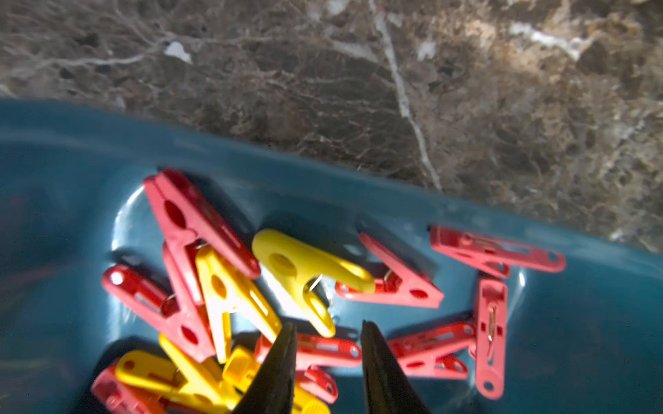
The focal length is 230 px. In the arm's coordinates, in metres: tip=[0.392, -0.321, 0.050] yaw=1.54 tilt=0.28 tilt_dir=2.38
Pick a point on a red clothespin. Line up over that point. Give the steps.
Red clothespin: at (322, 350)
Going straight down, the gripper lands at: (318, 298)
Gap right in the image ≈ 0.003 m
Gap up in the image ≈ -0.029 m
Image right, in the arm's axes = (cos(yaw), sin(yaw)) = (cos(1.54), sin(1.54)) = (0.031, 1.000)
Image up, in the arm's axes = (-sin(yaw), cos(yaw)) = (-1.000, 0.031)
Move = gap right * image right + gap up * image up = 0.003 * (0.031, 1.000) + (-0.029) * (-1.000, 0.031) = (0.029, 0.002) m
Target = tip + move = (0.392, -0.321) + (0.029, 0.002) = (0.421, -0.319) m
Distance to move = sqrt(0.029^2 + 0.002^2) = 0.029 m
Lined up to begin with (within 0.02 m)? 0.029 >= 0.02, so no
